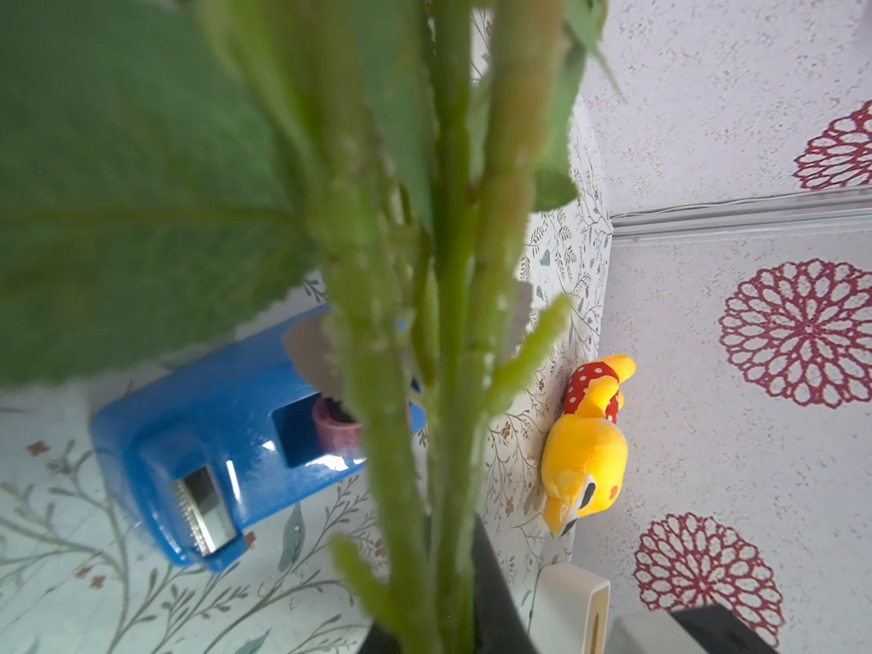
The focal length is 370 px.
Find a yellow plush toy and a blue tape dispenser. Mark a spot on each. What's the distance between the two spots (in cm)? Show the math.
Yellow plush toy: at (586, 448), depth ≈ 36.8 cm
Blue tape dispenser: at (208, 448), depth ≈ 10.7 cm
Offset in the image plane ≈ 22.1 cm
Depth offset = 36.8 - 10.7 = 26.1 cm
Distance = sqrt(offset in the image plane^2 + depth offset^2) = sqrt(22.1^2 + 26.1^2) = 34.2 cm
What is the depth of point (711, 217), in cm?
59.1
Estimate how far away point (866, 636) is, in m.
0.412
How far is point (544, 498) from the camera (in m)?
0.427
